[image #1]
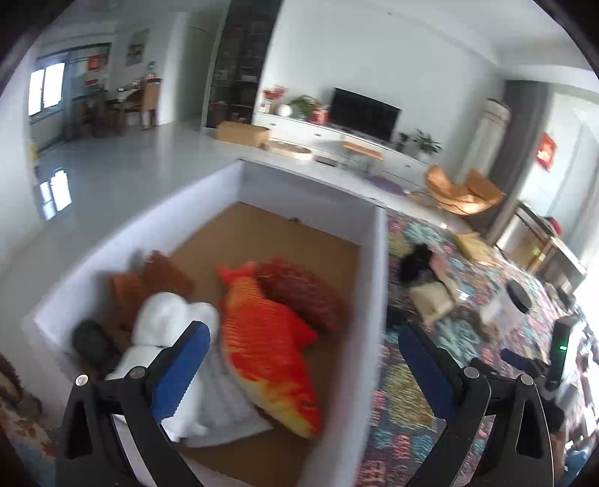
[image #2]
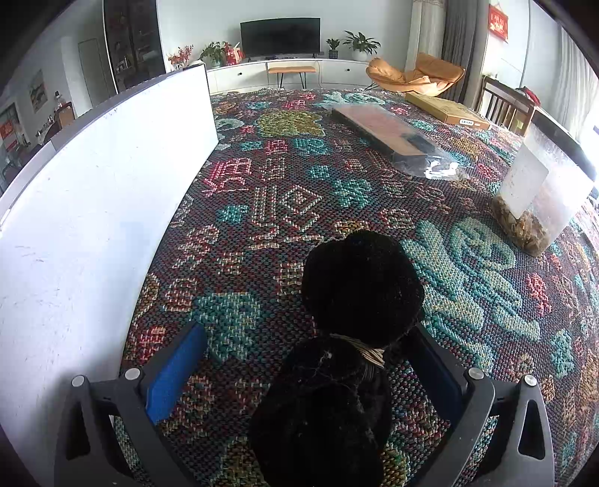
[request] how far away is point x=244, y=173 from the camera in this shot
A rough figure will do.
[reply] 0.2 m
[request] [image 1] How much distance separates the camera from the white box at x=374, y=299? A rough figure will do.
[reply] 0.2 m
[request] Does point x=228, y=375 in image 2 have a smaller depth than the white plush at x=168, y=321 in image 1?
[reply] Yes
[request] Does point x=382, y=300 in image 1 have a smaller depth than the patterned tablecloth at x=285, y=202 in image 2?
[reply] No
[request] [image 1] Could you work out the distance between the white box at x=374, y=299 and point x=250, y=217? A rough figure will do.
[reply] 0.3 m
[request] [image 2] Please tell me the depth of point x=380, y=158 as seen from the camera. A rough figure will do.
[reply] 0.2 m
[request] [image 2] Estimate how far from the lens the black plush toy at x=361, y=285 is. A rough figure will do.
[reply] 0.1 m
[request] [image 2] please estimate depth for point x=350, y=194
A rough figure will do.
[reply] 0.2 m
